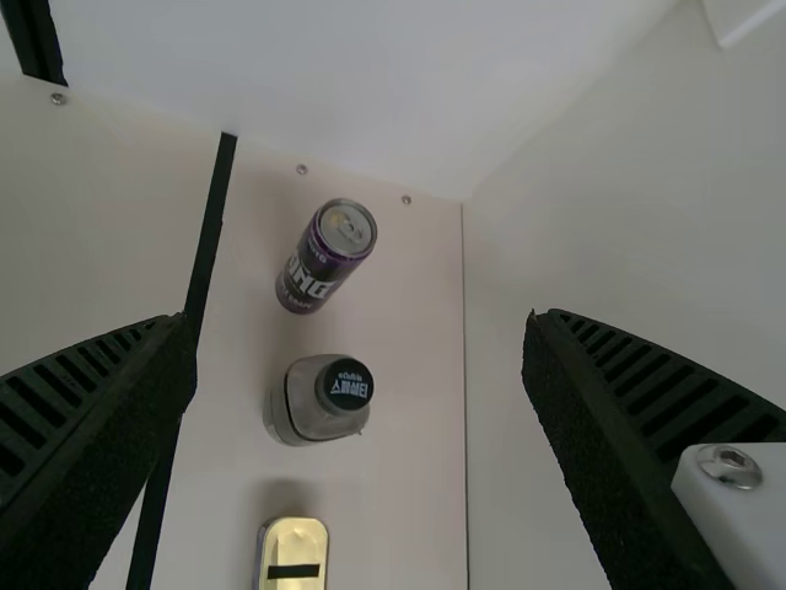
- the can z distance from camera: 39.8 centimetres
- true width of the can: 5.3 centimetres
